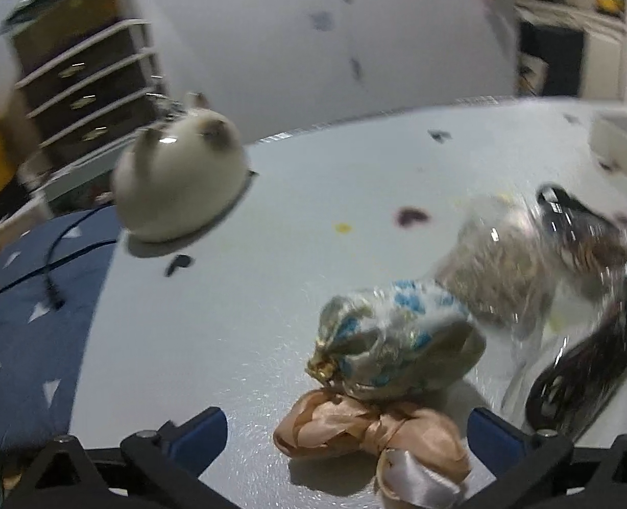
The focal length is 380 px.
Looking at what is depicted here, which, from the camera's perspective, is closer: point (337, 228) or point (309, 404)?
point (309, 404)

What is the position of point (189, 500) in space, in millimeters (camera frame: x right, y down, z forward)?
(-26, 47, 60)

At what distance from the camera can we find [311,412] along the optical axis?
0.553 feet

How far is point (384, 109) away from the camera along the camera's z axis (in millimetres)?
1161

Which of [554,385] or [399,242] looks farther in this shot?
[399,242]

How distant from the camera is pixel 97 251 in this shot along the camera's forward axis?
609 millimetres

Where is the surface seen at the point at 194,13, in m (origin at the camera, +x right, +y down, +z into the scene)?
(-0.343, -0.695, 0.882)

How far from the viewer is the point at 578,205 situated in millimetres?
261

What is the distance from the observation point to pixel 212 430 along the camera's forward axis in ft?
0.38

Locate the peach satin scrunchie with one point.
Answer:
(374, 440)

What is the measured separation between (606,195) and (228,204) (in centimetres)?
41.4

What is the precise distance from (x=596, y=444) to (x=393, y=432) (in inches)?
4.75

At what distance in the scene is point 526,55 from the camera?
3.717ft

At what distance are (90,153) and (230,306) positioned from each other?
78.9 cm

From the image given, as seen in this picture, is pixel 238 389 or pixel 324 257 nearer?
pixel 238 389

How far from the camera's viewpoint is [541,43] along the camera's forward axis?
1.09 meters

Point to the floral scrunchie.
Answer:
(393,338)

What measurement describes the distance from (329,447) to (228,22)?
3.632 feet

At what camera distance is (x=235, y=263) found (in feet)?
1.09
